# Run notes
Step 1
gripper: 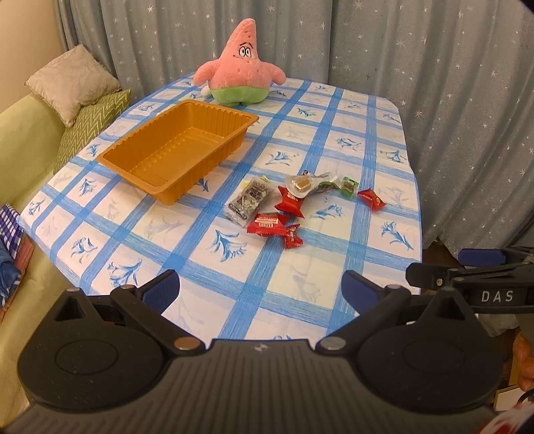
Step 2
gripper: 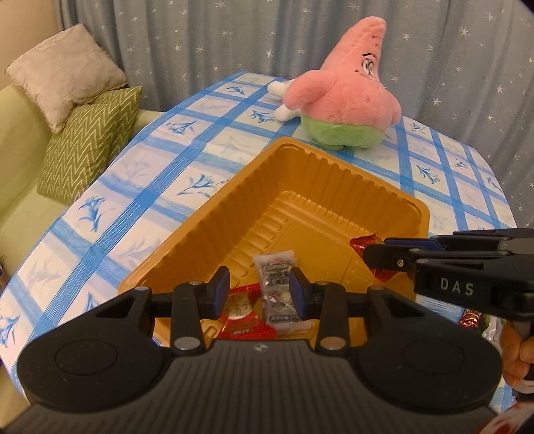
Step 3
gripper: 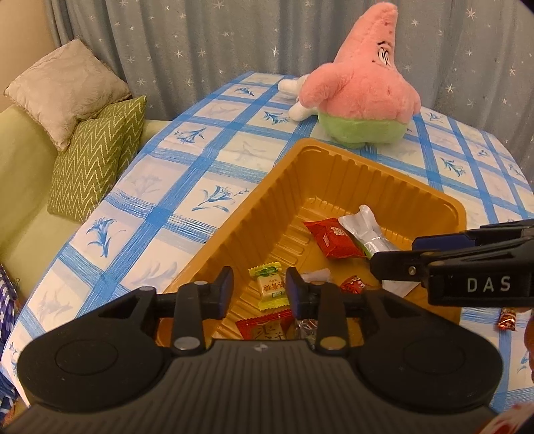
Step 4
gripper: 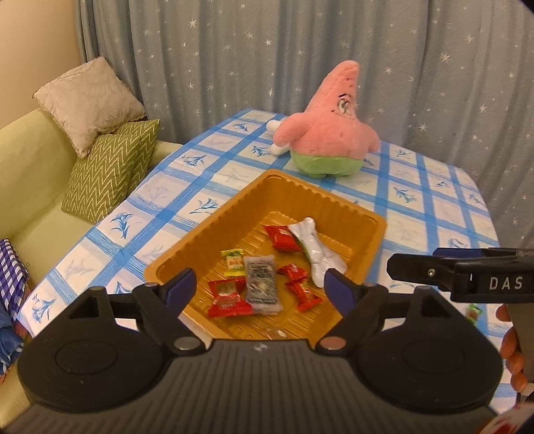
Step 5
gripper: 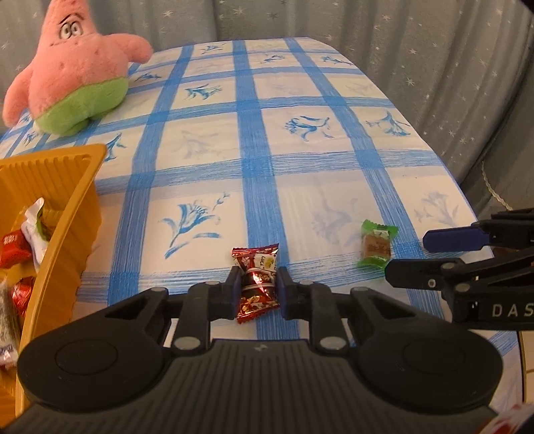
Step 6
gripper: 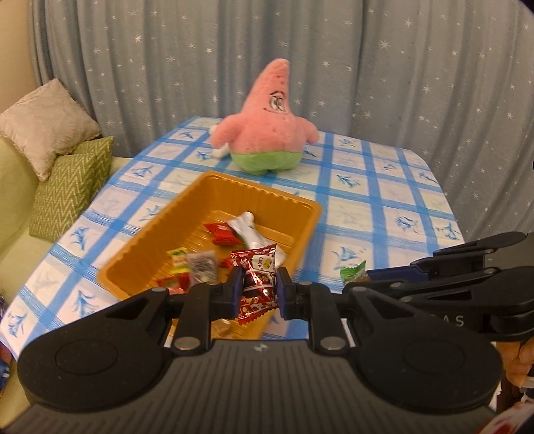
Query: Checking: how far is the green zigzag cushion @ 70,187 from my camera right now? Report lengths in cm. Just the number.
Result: 72.7
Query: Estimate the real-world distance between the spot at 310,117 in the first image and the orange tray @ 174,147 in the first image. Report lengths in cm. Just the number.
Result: 34.5
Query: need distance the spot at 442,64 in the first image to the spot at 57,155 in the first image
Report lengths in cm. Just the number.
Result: 175.8
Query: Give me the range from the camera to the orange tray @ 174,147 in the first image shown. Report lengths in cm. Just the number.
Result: 51.9
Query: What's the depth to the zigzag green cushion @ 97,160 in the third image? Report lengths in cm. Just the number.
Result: 64.1
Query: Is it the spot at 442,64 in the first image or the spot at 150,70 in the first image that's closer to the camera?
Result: spot at 442,64 in the first image
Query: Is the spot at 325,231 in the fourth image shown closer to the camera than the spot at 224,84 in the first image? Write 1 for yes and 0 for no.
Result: 1
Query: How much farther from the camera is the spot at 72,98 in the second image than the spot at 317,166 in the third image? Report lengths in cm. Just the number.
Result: 37.2
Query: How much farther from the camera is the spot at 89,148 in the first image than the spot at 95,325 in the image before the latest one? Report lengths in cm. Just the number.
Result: 47.5
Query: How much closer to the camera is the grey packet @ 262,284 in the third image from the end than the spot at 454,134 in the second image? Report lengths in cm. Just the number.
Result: 26.8
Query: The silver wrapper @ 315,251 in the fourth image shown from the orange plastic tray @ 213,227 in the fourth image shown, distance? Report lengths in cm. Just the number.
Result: 14.6
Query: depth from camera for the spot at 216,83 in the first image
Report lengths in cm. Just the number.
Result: 57.2
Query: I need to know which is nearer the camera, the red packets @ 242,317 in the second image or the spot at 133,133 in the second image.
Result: red packets @ 242,317 in the second image
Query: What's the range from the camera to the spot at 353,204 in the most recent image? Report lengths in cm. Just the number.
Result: 47.5
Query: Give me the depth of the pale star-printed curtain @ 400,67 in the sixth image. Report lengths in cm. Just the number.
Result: 59.0
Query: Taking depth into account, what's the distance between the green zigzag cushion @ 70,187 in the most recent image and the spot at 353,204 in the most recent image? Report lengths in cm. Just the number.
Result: 93.2
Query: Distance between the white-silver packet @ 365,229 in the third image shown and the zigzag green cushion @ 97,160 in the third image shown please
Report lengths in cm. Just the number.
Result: 75.4
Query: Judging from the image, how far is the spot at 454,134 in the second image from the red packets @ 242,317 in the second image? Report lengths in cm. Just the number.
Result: 79.6
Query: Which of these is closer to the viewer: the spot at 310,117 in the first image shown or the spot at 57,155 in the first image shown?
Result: spot at 310,117 in the first image shown
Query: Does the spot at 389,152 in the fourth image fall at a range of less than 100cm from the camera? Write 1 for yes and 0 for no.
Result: 1
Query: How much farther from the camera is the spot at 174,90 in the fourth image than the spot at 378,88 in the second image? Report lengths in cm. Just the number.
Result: 65.5
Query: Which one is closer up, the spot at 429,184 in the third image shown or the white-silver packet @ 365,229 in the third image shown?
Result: white-silver packet @ 365,229 in the third image shown
